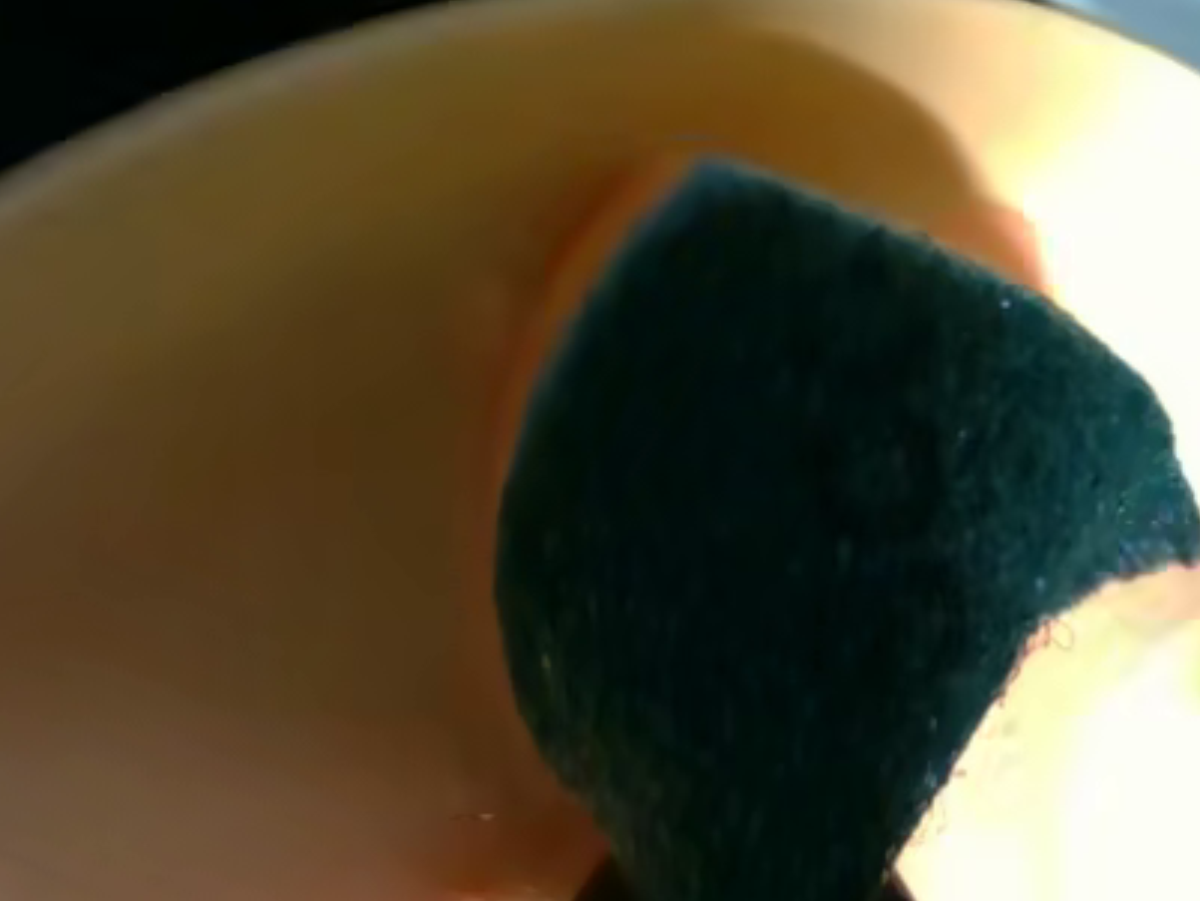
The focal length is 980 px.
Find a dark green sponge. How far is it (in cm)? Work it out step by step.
Location: (824, 549)
Edge pixels: (593, 809), (1006, 281)
Size in the image = √((1006 - 593)² + (809 - 281)²) = 670 px
Actual size ≈ 5.0 cm
Distance = focal length × actual size / size in the image = 980 × 5.0 / 670 = 7.3 cm
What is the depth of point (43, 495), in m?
0.075
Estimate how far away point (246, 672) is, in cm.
8.5
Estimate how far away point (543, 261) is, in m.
0.079
